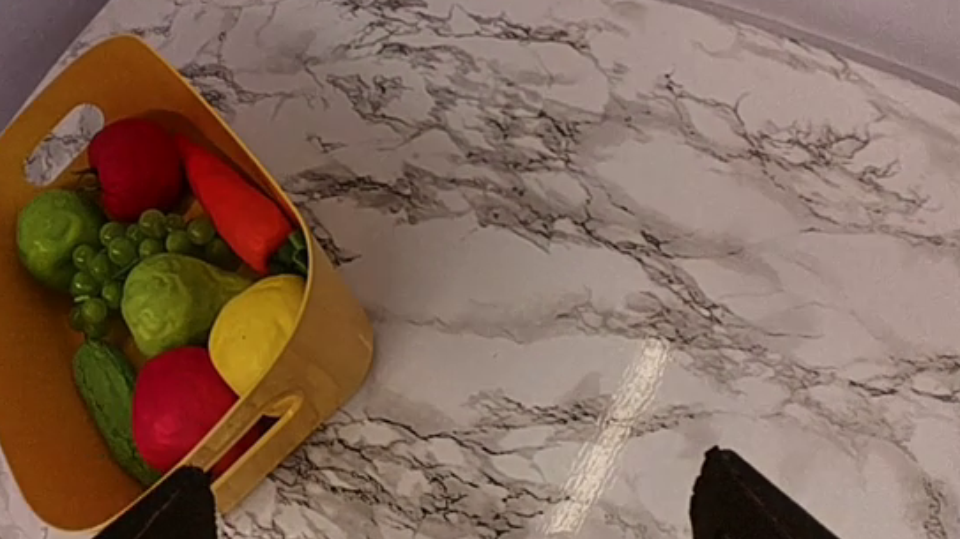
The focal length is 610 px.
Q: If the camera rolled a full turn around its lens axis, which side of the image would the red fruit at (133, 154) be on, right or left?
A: left
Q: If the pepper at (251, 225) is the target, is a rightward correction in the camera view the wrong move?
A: yes
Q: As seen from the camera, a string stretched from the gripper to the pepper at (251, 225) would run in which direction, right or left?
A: left
